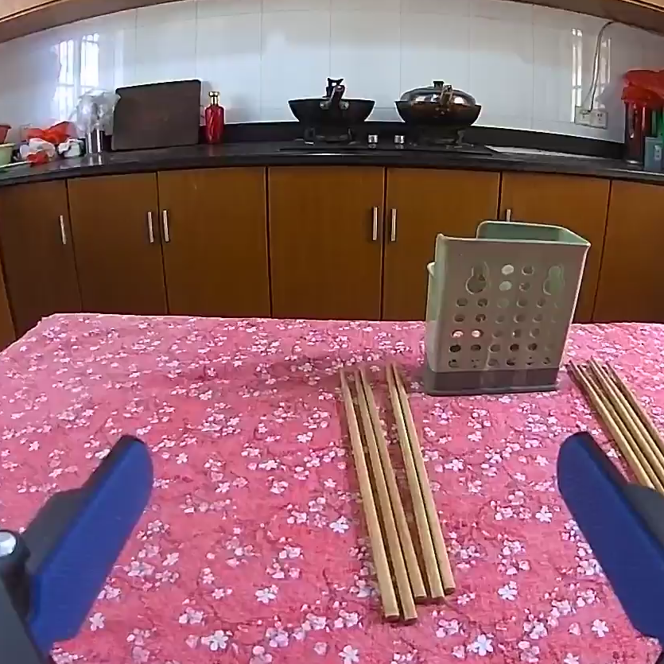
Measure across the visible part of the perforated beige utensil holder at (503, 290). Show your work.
Physical span ≈ 15.1 cm
Edges: (503, 391), (509, 222)
Span in the image = sqrt((509 - 503)^2 + (391 - 222)^2) = 169 px
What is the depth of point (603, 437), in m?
0.346
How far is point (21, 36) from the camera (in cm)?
171.7
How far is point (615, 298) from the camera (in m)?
1.623
